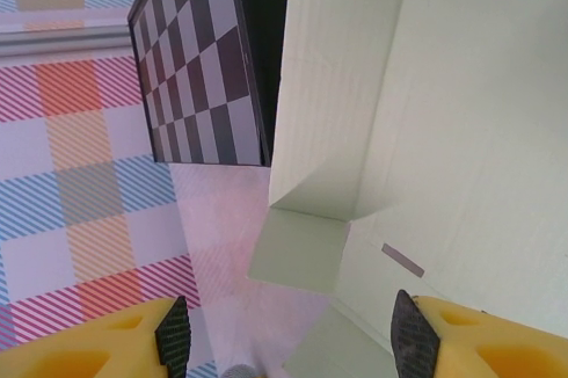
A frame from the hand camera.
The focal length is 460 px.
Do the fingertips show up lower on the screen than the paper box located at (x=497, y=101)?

yes

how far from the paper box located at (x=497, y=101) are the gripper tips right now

around 112 mm

